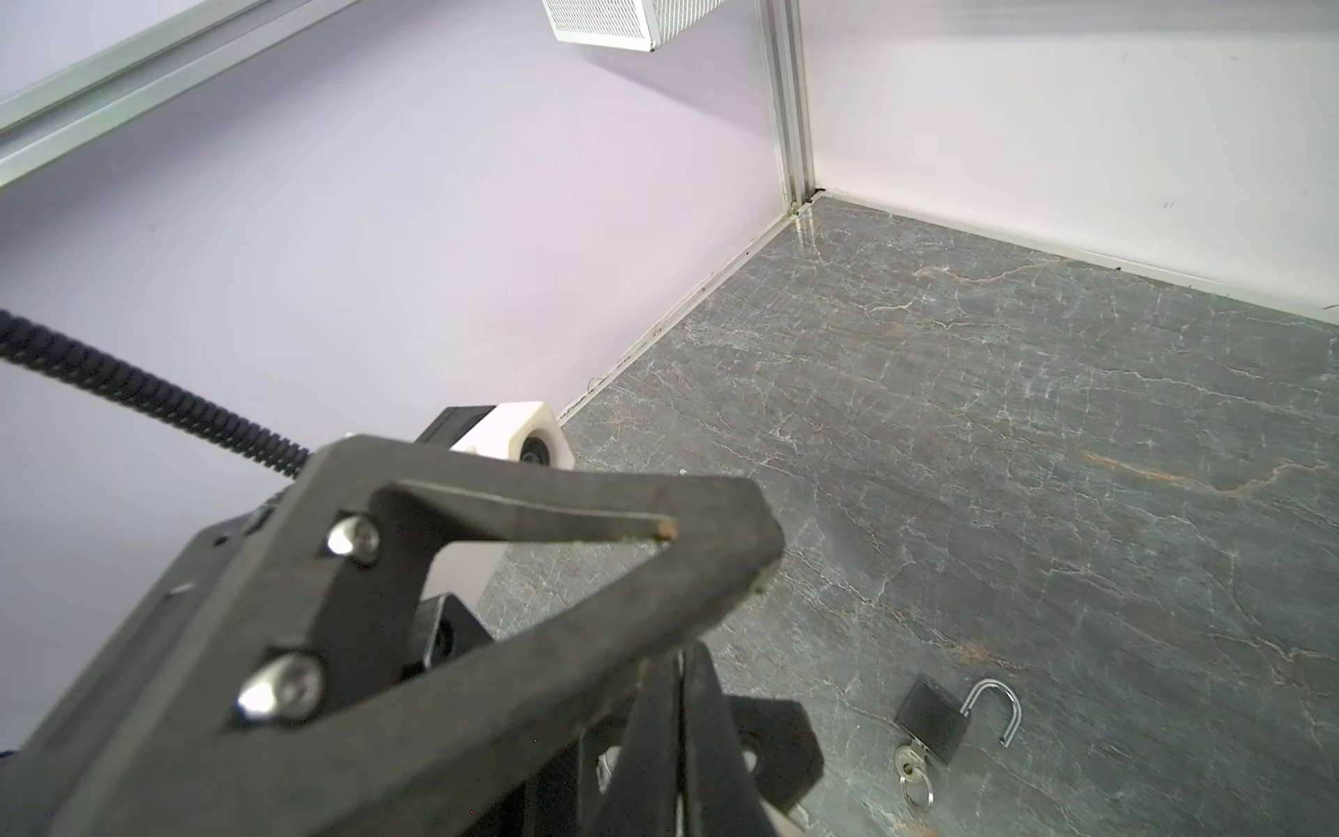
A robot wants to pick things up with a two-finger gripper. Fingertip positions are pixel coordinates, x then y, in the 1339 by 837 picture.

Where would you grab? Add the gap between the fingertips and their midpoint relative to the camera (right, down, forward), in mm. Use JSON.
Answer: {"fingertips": [[886, 693], [973, 767]], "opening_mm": 52, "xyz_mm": [152, 186, 285]}

